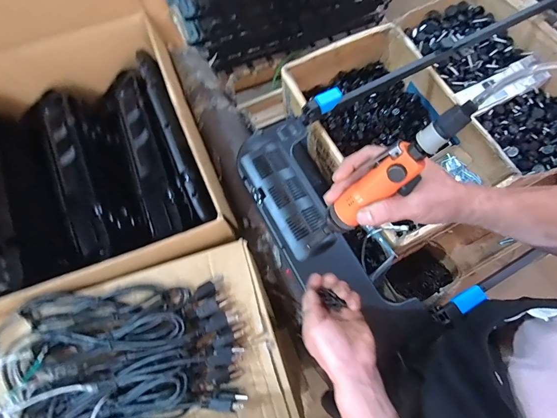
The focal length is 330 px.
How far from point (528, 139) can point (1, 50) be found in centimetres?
125.6

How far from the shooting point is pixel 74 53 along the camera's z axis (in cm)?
78.0

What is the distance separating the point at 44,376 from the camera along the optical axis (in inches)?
21.10

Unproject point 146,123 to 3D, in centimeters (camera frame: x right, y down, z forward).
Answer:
(-29.0, -18.9, 74.8)

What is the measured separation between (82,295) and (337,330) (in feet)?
1.423

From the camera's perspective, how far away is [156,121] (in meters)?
0.707

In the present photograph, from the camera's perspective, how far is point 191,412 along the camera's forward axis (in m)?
0.523

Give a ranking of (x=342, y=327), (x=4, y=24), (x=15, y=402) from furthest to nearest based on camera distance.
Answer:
(x=4, y=24), (x=15, y=402), (x=342, y=327)

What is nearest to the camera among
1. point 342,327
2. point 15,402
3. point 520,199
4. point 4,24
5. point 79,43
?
point 520,199

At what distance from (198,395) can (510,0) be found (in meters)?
1.226

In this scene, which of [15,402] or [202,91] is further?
[202,91]

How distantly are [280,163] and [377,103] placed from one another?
1.374ft

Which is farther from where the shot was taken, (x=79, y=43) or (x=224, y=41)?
(x=224, y=41)

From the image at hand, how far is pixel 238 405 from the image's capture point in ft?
1.589

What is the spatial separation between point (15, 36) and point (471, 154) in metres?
1.033

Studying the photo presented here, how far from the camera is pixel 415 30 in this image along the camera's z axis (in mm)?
922

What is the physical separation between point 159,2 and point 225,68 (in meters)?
1.046

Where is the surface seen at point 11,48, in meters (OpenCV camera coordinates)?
(-0.551, -0.333, 0.725)

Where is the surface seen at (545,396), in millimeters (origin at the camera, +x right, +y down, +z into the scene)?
(227, 159, 257)

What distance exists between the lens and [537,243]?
1.236 feet

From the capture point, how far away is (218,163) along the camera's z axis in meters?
0.747

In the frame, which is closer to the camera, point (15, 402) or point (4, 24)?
point (15, 402)

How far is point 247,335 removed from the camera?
0.553 meters
